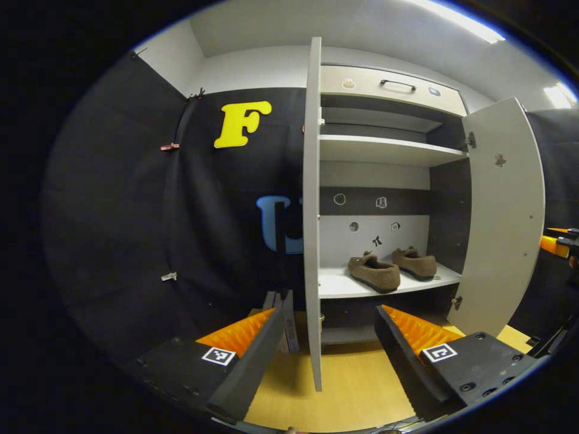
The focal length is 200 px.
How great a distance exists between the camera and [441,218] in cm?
56.6

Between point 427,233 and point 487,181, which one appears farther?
point 427,233

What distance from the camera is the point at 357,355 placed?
470mm

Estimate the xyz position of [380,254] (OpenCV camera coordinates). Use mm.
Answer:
(365, 173, 708)

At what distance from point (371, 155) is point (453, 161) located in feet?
1.033

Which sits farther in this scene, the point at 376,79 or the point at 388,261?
the point at 388,261

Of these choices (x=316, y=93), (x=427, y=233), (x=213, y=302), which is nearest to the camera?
(x=316, y=93)

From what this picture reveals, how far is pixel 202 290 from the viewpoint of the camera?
0.911 metres

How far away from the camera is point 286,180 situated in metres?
0.957

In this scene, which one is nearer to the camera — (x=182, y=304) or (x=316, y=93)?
(x=316, y=93)

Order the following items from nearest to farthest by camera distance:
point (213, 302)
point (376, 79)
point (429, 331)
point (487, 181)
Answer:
point (429, 331) → point (487, 181) → point (376, 79) → point (213, 302)

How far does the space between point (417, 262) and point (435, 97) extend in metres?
0.630

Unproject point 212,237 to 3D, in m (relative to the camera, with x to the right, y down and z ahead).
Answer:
(-0.391, 0.111, 0.915)

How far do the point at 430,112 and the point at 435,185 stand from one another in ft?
1.125

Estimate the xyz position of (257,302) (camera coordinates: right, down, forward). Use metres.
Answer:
(-0.198, 0.530, 0.969)

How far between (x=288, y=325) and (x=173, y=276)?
624mm

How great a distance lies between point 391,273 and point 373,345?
386mm

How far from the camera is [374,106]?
485 mm

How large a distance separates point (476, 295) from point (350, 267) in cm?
43.2

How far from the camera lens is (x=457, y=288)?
0.408 m

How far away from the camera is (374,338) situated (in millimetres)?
432

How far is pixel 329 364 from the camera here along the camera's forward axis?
449mm

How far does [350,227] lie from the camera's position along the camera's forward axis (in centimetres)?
71.5
